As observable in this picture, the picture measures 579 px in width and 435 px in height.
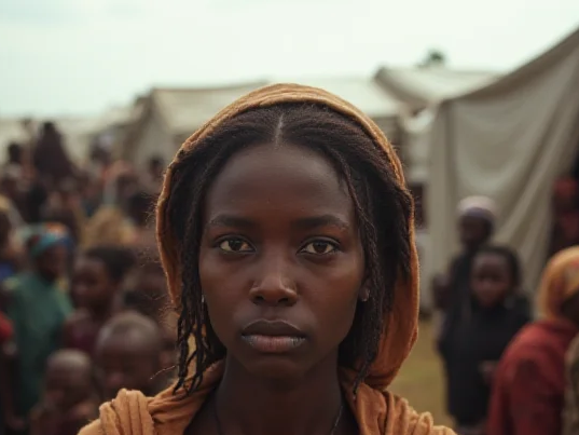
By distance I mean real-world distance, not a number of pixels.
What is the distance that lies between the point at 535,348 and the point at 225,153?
2.36 meters

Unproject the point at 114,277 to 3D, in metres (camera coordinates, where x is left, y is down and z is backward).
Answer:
(0.94, 0.32, -4.67)

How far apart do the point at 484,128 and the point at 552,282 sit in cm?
458

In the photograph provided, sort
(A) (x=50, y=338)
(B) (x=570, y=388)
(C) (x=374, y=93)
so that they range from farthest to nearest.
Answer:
1. (C) (x=374, y=93)
2. (A) (x=50, y=338)
3. (B) (x=570, y=388)

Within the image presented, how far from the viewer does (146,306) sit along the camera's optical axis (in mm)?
4457

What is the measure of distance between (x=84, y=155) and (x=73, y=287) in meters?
18.5

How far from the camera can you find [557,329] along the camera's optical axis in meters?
3.53

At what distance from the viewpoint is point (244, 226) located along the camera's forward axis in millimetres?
1286

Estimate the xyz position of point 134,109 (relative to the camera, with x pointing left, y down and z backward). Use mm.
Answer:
(3155, -2189, -17861)

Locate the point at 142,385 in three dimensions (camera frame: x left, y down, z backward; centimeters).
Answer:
(56, 64, -331)

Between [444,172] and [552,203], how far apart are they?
1.71 m

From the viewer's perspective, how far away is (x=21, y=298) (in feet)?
16.6

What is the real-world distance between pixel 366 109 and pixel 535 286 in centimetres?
559

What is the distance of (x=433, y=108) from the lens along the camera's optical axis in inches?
363

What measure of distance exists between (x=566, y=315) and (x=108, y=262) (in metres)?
2.32

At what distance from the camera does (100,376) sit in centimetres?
354

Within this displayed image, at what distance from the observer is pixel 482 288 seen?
4576 mm

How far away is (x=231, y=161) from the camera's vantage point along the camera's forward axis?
1.35 m

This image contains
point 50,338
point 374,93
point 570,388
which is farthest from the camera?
point 374,93

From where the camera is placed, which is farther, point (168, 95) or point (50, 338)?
point (168, 95)

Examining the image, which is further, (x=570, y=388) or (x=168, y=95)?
(x=168, y=95)

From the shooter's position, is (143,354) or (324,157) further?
(143,354)

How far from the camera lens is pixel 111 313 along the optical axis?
4.52 meters
